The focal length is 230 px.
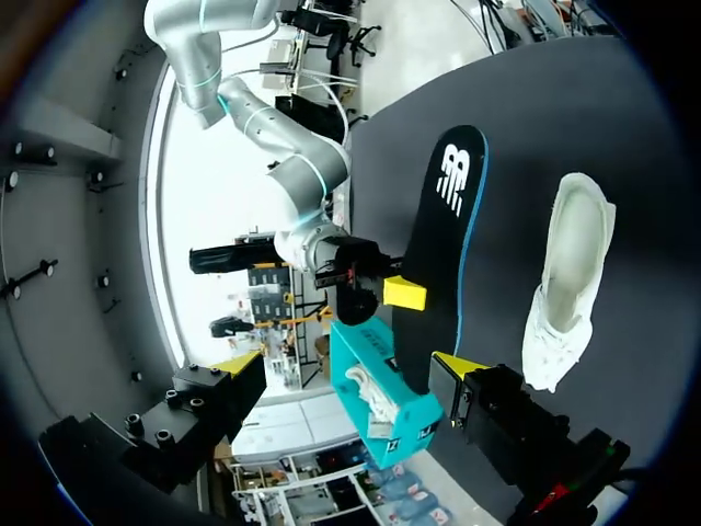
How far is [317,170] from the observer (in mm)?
357

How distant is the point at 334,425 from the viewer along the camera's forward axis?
2.587m

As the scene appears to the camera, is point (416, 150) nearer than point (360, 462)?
Yes

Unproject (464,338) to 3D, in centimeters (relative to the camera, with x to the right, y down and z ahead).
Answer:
(23.9, 14.2, 41.8)

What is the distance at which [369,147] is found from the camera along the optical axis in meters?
0.712

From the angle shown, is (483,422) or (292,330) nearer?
(483,422)

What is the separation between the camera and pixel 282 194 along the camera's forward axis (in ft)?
1.125

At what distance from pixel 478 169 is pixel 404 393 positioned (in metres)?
0.429

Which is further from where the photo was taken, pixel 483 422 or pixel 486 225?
pixel 486 225

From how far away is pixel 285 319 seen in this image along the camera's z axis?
2.832m

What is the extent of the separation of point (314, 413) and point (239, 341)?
155.0cm

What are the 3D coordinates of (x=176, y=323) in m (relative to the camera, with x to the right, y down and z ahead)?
(-2.583, 0.828, 2.720)

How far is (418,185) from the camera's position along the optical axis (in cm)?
51.6

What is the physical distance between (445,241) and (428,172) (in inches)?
2.50

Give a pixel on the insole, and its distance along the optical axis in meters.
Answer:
(443, 240), 0.172 meters

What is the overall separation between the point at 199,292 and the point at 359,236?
290.4 cm

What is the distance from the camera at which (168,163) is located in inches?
85.99

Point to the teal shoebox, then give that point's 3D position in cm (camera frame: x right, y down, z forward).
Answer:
(385, 389), at (7.6, 24.9, 42.9)

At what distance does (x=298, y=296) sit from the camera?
10.958 feet
